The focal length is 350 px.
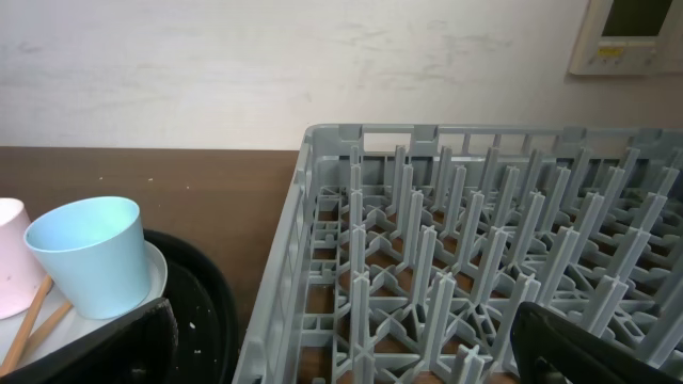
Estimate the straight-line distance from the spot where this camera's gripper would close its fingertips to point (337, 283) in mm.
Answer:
231

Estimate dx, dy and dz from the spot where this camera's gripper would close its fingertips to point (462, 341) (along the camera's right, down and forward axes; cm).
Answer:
(9.7, 8.3, 17.4)

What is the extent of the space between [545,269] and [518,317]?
235mm

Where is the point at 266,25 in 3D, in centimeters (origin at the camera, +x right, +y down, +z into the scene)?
(-11.2, -25.7, 53.3)

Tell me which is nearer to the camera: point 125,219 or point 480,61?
point 125,219

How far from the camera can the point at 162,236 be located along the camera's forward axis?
372 mm

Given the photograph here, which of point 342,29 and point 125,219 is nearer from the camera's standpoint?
point 125,219

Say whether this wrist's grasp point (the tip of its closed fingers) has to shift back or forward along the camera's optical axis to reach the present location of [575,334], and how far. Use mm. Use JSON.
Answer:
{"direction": "back", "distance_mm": 22}

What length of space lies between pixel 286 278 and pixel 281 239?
27 mm

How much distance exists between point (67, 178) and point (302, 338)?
50.0 centimetres

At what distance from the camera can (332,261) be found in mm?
344

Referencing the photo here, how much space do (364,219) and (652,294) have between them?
28.3cm

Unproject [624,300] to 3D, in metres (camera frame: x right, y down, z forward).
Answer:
(0.252, 0.096, 0.301)

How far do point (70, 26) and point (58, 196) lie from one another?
0.28 meters

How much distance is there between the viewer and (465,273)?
342 mm

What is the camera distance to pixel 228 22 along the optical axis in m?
0.53

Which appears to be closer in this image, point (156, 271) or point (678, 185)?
point (156, 271)

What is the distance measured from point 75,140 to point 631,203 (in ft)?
2.95

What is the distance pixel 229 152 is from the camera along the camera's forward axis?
629 millimetres

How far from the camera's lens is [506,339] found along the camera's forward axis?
0.810ft

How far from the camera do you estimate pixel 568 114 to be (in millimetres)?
583

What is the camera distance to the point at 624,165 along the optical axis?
1.254 feet

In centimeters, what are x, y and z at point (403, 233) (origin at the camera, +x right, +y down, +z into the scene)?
(7.3, 4.7, 38.9)

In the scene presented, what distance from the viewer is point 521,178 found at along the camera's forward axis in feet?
1.51

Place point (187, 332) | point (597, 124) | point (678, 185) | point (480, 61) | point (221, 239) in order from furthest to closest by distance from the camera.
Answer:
1. point (597, 124)
2. point (480, 61)
3. point (678, 185)
4. point (221, 239)
5. point (187, 332)

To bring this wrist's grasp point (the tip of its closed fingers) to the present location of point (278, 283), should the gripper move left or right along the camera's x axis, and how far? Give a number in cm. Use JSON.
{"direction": "left", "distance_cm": 3.6}

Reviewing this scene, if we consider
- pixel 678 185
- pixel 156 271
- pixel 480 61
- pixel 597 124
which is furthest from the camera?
pixel 597 124
